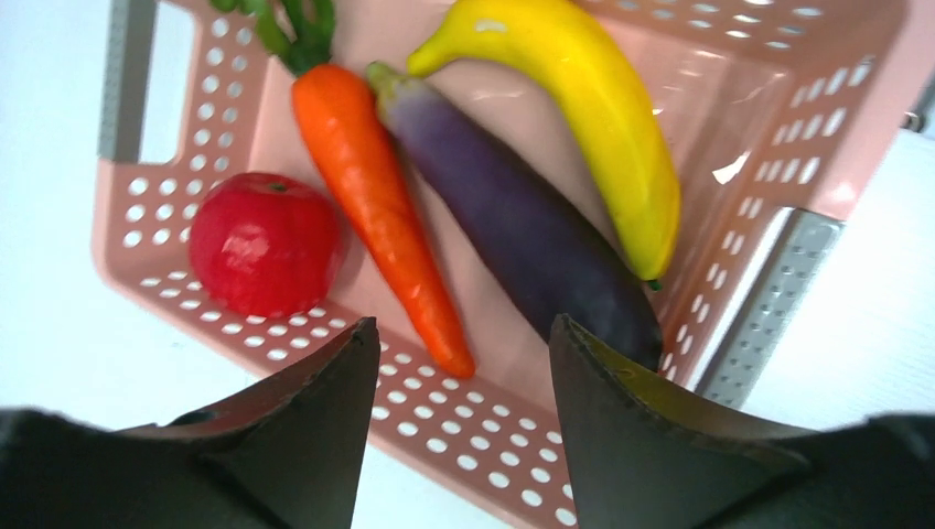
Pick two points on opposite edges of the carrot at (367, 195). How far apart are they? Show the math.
Real size ≈ 15.5 cm
Endpoints: (317, 67), (433, 360)
Apparent size = √((433 − 317)² + (360 − 67)²) = 315 px
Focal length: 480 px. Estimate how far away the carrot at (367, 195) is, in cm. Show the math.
Depth = focal length × real size ÷ apparent size = 480 × 15.5 ÷ 315 = 23.6 cm
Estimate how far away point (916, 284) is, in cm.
19.4
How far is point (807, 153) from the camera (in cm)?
14.8
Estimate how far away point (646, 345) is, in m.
0.198
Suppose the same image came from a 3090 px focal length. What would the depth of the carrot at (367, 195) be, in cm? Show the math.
Depth = focal length × real size ÷ apparent size = 3090 × 15.5 ÷ 315 = 152.0 cm
